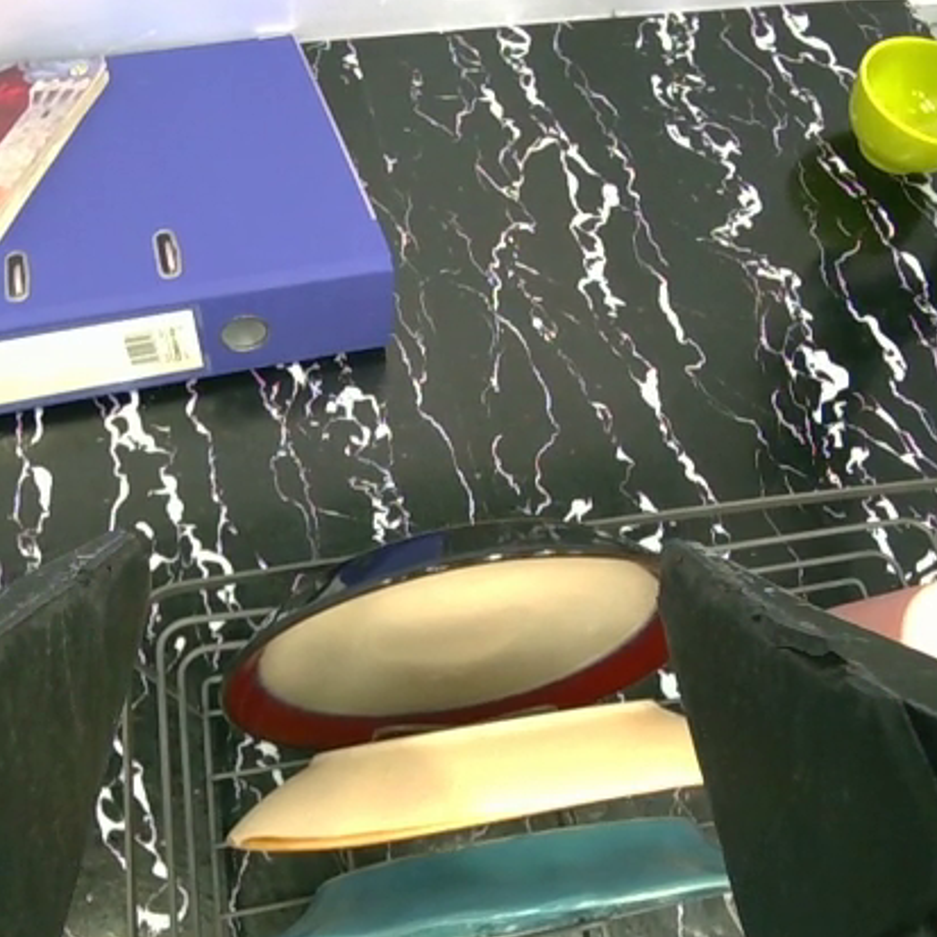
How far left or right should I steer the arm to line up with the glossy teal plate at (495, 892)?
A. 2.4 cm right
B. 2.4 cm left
A
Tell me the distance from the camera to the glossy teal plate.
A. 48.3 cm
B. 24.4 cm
B
